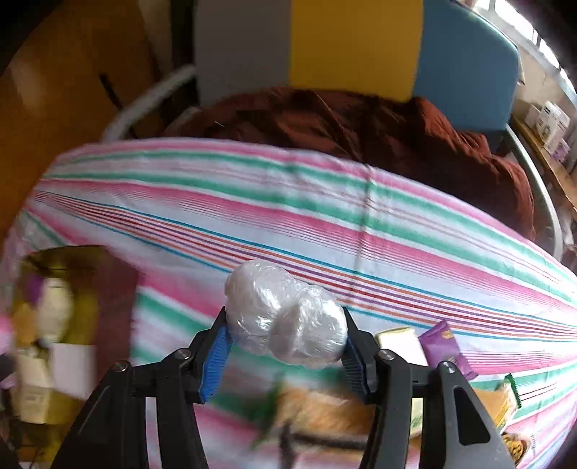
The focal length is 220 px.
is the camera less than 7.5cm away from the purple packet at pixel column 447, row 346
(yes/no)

no

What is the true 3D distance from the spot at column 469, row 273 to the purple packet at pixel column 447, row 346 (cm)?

about 9.6cm

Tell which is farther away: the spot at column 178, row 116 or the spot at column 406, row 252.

the spot at column 178, row 116

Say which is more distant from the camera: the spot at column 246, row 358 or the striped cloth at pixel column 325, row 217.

the striped cloth at pixel column 325, row 217

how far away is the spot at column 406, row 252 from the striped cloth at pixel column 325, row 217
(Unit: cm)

about 8.2cm

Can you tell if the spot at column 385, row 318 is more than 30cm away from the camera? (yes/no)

no

